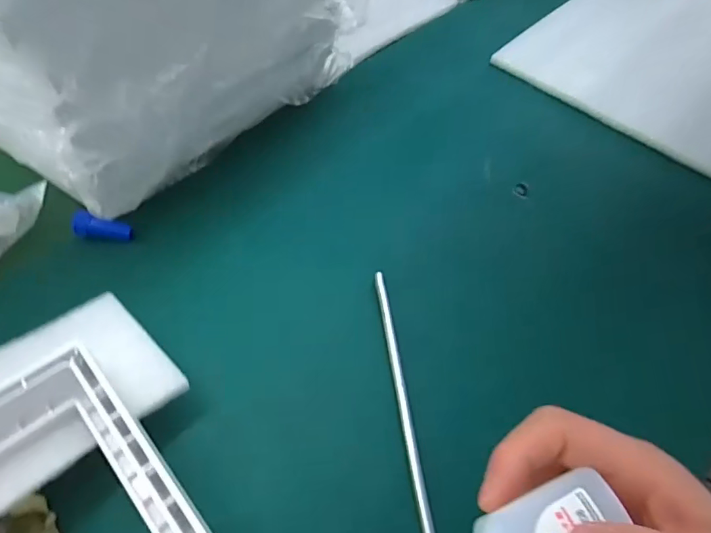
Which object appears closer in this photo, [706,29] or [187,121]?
[187,121]

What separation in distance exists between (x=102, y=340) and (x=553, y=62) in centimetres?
50.8

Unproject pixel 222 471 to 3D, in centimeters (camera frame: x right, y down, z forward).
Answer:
(-7.9, 12.3, 28.1)

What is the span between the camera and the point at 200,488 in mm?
271

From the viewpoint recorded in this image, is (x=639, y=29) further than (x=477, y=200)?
Yes

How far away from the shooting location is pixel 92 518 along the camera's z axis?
0.261 metres

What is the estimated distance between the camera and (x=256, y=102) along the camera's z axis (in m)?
0.422

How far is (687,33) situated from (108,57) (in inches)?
23.84

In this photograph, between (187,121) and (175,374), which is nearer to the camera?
(175,374)

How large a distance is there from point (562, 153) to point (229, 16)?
320mm

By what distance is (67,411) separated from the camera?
0.249 meters

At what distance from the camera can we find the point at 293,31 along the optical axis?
40.5 centimetres

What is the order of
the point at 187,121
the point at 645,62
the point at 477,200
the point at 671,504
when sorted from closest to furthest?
the point at 671,504
the point at 187,121
the point at 477,200
the point at 645,62

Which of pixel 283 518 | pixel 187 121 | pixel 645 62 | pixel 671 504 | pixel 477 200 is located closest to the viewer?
pixel 671 504

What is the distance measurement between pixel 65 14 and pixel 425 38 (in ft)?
1.246

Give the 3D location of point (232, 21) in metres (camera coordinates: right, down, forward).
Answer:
(-0.086, -0.170, 0.346)

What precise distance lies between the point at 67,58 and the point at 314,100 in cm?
23.1

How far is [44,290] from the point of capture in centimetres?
34.2

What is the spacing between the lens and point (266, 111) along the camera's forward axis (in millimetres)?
443

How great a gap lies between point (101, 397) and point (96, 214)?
17.1 centimetres

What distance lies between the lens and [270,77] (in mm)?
416

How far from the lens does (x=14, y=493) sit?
0.236 m

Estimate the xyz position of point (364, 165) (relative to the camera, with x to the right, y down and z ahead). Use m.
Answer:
(0.008, -0.091, 0.439)
